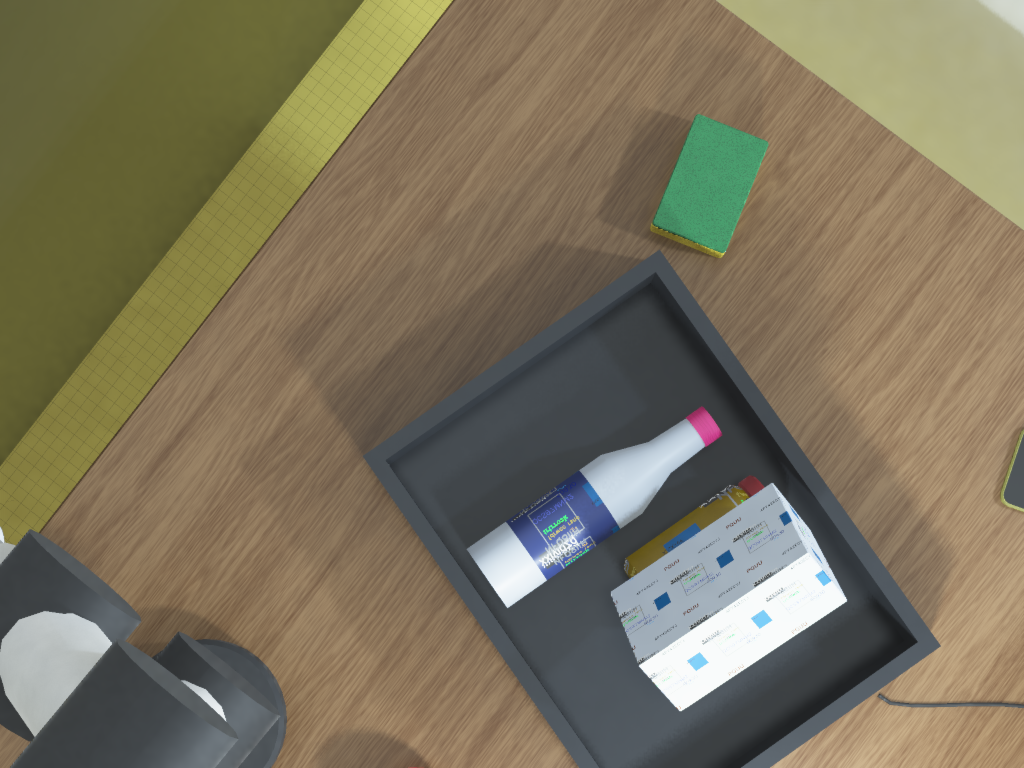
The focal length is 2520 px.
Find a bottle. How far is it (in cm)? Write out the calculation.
Position in the image: (585, 509)
Edges: (487, 578), (713, 420)
Size in pixels = sqrt((713 - 487)**2 + (578 - 420)**2) = 276 px
Actual size ~ 23.1 cm
Distance from the camera = focal length * actual size / size in pixels = 2520 * 23.1 / 276 = 210.9 cm
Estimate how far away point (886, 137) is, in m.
2.18
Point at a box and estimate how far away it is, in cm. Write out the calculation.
Position in the image: (726, 597)
Edges: (636, 656), (814, 538)
Size in pixels = sqrt((814 - 636)**2 + (656 - 538)**2) = 214 px
Actual size ~ 17.1 cm
Distance from the camera = focal length * actual size / size in pixels = 2520 * 17.1 / 214 = 201.4 cm
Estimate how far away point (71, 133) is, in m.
2.35
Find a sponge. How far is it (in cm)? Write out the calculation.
Position in the image: (709, 186)
Edges: (686, 244), (732, 128)
Size in pixels = sqrt((732 - 686)**2 + (244 - 128)**2) = 125 px
Actual size ~ 10.7 cm
Distance from the camera = focal length * actual size / size in pixels = 2520 * 10.7 / 125 = 215.7 cm
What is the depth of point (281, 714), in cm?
210.5
